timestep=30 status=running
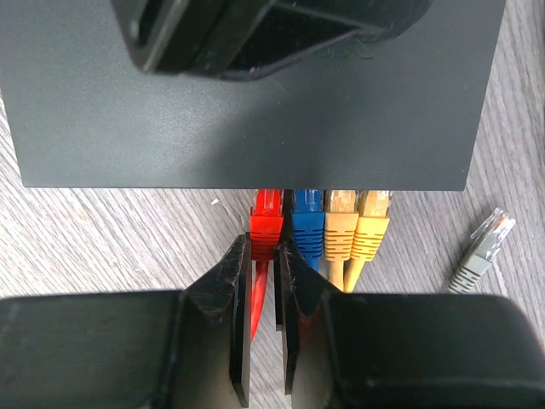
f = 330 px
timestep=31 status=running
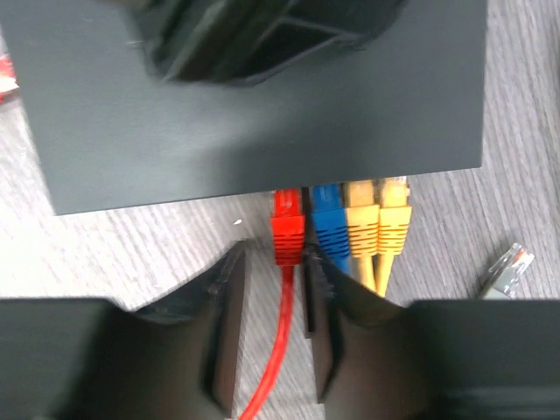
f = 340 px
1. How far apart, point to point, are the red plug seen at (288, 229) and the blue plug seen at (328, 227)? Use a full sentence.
The actual distance between the red plug seen at (288, 229) and the blue plug seen at (328, 227) is close to 0.6 inches.
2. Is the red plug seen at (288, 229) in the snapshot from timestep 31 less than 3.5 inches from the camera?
No
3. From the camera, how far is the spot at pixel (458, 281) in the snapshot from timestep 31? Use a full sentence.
The photo places the spot at pixel (458, 281) in the snapshot from timestep 31 at a depth of 6.4 inches.
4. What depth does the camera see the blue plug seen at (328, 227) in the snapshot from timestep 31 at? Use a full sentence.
The distance from the camera to the blue plug seen at (328, 227) in the snapshot from timestep 31 comes out to 5.4 inches.
